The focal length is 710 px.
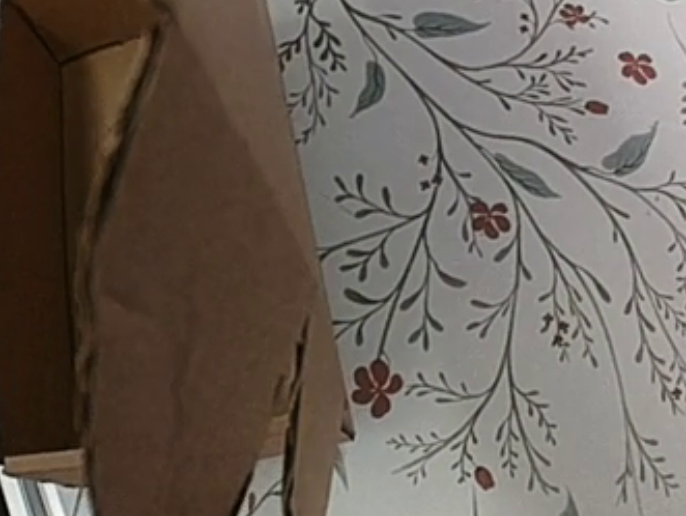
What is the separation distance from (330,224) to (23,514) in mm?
159

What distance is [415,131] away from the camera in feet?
0.885

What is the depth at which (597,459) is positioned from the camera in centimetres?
22.6

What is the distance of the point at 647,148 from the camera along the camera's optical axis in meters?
0.260

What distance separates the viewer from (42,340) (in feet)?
0.716

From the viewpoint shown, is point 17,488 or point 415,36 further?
point 415,36

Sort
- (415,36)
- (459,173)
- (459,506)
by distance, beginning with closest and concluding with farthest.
1. (459,506)
2. (459,173)
3. (415,36)

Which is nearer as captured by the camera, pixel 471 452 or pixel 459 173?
pixel 471 452

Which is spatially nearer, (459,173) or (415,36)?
(459,173)

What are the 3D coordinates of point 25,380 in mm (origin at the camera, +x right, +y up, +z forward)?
(-98, -40, 204)

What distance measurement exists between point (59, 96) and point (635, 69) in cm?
23.9

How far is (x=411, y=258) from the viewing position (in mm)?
254

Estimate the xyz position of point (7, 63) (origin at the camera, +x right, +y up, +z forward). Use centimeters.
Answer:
(-12.2, 7.0, 23.1)

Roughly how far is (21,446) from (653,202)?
23.5cm

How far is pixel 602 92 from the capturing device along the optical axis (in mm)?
270

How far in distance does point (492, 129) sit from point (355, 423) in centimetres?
12.2

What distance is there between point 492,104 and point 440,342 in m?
0.097

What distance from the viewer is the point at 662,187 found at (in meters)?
0.255

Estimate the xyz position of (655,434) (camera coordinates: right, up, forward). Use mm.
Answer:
(109, -62, 226)

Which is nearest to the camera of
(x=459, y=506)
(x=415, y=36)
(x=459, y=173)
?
(x=459, y=506)

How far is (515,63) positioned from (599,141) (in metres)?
0.048

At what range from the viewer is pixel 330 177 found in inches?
10.48

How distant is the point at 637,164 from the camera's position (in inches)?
10.18
